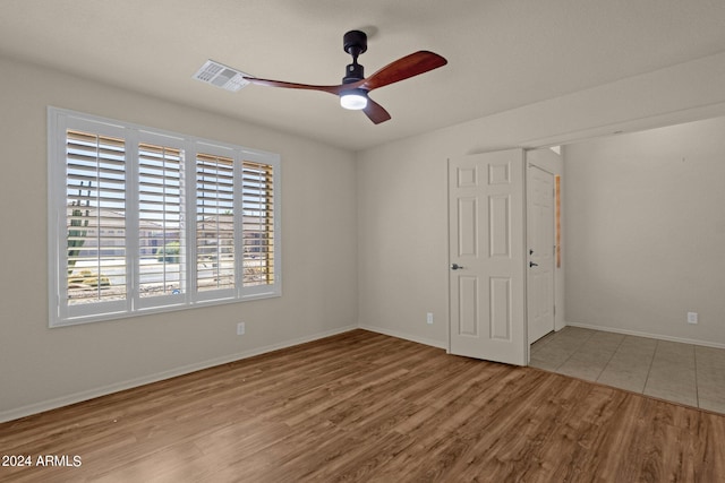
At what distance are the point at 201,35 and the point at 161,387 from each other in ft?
9.64

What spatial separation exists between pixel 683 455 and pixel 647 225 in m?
3.48

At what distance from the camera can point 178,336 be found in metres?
3.46

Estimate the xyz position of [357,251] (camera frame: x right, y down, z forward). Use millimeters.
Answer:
(-79, 158, 5367)

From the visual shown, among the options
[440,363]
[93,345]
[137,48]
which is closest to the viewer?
[137,48]

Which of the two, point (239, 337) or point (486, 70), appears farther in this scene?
point (239, 337)

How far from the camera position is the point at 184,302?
3.50 metres

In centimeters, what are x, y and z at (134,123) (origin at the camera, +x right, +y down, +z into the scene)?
(-210, -109, 319)

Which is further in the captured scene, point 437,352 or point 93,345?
point 437,352

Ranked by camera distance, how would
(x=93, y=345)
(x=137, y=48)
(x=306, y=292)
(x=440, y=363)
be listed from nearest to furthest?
(x=137, y=48)
(x=93, y=345)
(x=440, y=363)
(x=306, y=292)

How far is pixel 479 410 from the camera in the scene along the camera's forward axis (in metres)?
2.68

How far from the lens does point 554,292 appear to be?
194 inches

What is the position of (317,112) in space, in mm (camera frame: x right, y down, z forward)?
(-481, -1387, 3719)

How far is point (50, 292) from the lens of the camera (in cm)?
276

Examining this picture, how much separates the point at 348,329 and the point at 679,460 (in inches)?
148

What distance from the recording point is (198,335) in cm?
361

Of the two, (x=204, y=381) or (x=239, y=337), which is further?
(x=239, y=337)

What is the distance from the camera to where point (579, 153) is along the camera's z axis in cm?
513

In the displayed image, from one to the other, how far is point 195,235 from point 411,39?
8.96 feet

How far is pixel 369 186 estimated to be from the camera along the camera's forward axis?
518cm

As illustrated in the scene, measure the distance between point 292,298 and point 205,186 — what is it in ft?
5.65

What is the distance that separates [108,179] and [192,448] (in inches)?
91.4

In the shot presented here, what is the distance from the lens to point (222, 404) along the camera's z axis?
9.25 ft
